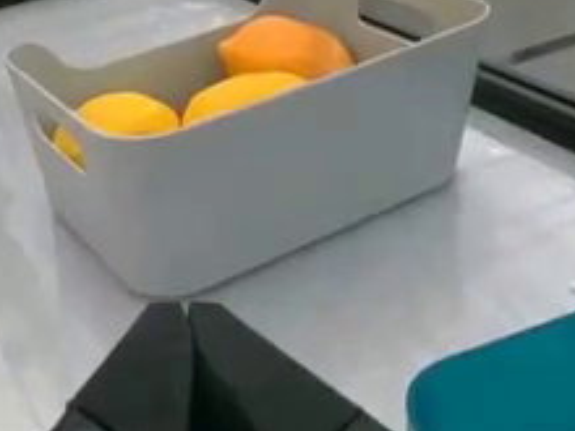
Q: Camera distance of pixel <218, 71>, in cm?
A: Depth: 46.4 centimetres.
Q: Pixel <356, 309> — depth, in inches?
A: The camera is 13.5 inches from pixel <356, 309>.
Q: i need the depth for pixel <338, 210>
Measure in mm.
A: Its depth is about 377 millimetres.
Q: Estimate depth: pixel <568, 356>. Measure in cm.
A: Looks like 23.8 centimetres.
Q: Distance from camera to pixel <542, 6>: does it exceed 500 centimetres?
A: No
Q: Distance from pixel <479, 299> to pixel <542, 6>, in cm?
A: It comes to 282.9 centimetres.
